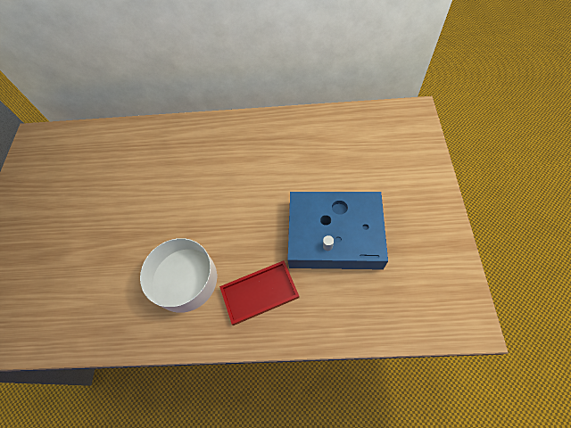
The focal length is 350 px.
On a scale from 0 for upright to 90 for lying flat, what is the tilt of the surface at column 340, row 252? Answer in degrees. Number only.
90
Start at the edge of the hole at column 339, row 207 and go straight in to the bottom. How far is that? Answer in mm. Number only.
16
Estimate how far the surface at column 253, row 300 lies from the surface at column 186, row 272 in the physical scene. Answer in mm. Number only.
164
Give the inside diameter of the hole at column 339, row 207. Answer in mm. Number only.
35
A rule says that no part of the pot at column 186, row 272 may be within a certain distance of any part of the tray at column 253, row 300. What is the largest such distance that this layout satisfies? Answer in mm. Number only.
13
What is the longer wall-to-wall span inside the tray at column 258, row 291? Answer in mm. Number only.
136
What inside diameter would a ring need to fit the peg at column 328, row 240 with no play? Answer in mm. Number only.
21
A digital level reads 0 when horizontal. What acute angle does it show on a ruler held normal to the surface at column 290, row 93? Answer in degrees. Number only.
0
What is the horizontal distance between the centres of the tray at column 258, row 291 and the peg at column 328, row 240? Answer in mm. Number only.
168
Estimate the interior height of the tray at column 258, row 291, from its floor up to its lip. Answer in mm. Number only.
10
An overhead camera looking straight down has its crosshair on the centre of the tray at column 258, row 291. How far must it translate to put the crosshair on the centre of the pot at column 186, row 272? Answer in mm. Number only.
170
